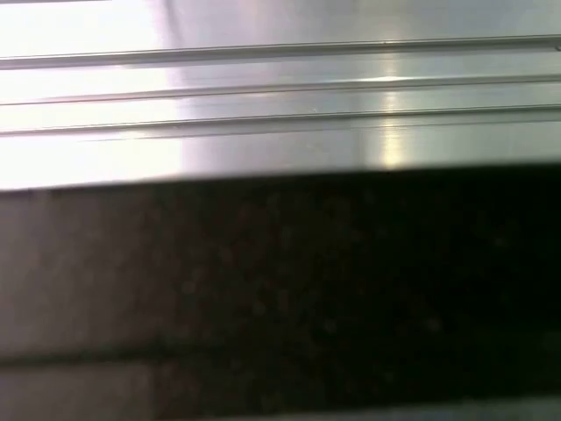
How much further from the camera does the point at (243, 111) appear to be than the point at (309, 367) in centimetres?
It's 4.9 cm farther away.
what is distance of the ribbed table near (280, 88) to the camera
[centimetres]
It's 18.8 cm away.
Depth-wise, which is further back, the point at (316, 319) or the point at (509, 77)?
Farther: the point at (509, 77)
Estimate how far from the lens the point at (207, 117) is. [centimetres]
It's 18.7 cm away.
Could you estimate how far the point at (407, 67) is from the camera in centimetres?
18.8 cm from the camera.
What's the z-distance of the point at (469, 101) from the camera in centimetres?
The depth is 18.6 cm.
